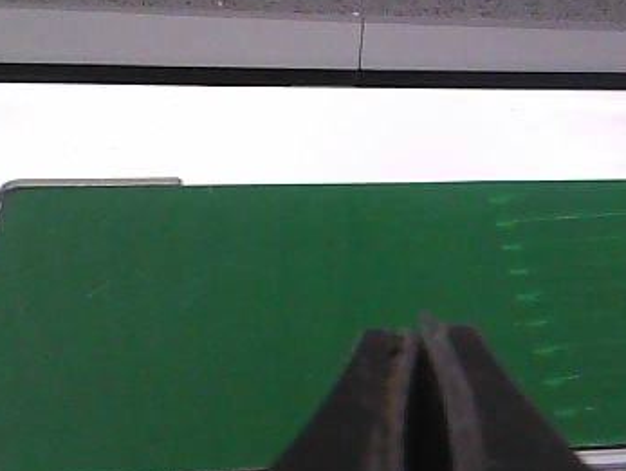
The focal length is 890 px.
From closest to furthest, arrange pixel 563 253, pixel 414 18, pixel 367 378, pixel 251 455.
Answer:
pixel 367 378
pixel 251 455
pixel 563 253
pixel 414 18

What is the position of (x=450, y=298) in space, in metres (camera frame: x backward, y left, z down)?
(-0.373, -0.058, 0.027)

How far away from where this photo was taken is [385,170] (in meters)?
0.542

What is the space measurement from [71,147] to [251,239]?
0.650 ft

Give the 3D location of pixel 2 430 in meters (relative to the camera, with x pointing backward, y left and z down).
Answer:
(-0.325, 0.105, 0.066)

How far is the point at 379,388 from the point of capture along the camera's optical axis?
9.3 cm

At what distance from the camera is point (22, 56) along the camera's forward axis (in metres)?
0.592

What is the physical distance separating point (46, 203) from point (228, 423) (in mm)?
145

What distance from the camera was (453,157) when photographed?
21.76 inches

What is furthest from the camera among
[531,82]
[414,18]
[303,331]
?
[531,82]

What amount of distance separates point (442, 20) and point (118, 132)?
0.718ft

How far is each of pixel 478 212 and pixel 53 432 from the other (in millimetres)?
203

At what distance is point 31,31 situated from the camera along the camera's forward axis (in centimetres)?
57.8

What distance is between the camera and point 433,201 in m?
0.417

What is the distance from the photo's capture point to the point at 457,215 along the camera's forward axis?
0.410 meters

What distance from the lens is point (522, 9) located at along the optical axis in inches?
22.22

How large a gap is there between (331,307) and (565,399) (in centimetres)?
10.0

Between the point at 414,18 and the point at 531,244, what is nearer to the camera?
the point at 531,244

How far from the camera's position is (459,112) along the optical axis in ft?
1.925

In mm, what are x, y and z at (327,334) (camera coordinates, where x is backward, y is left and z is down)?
(-358, -6, 39)

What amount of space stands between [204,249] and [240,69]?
9.60 inches

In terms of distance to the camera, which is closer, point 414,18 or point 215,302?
point 215,302

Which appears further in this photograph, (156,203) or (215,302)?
(156,203)
